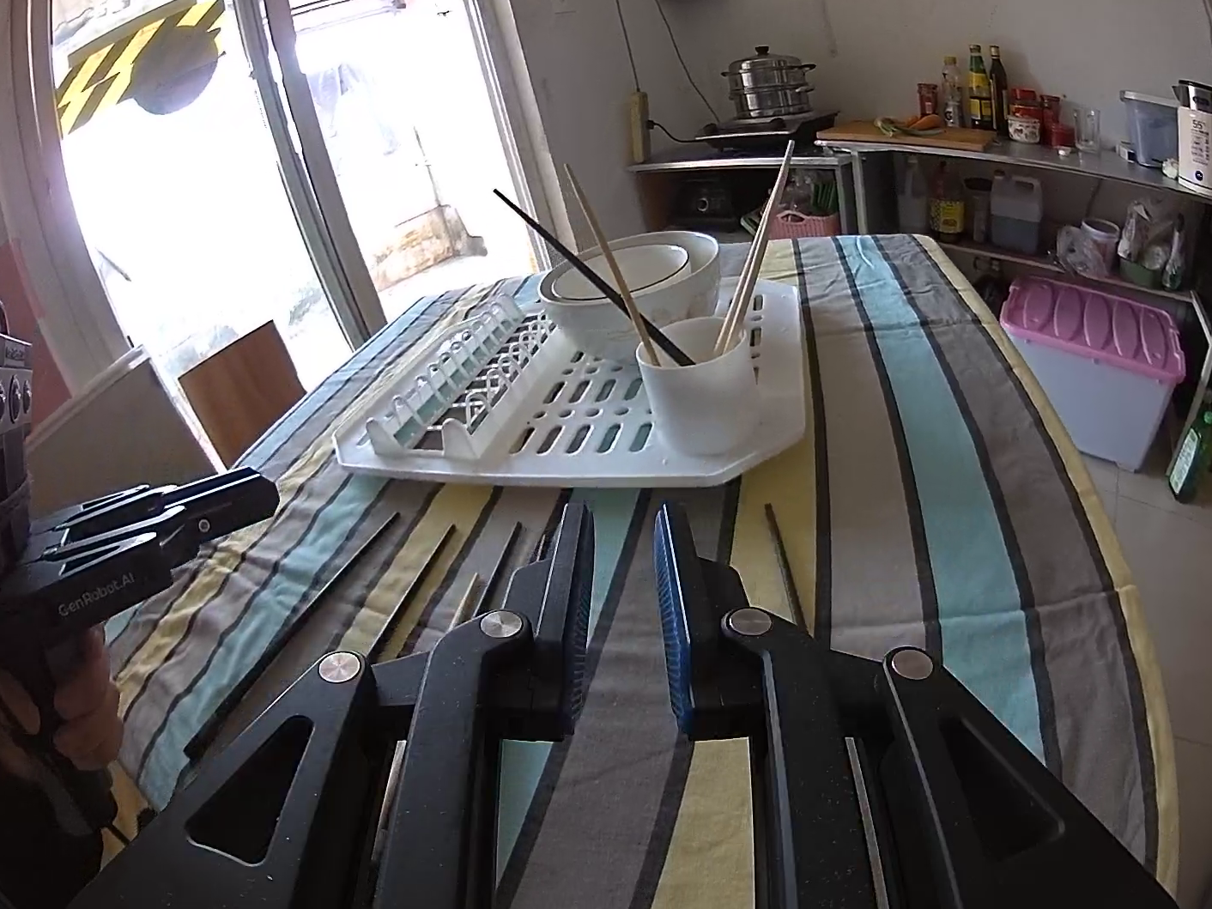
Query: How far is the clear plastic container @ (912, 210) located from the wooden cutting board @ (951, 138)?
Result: 37.5 cm.
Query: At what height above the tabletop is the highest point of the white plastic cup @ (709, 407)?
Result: 6.6 cm.
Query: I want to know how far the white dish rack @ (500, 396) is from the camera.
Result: 44.8 cm.
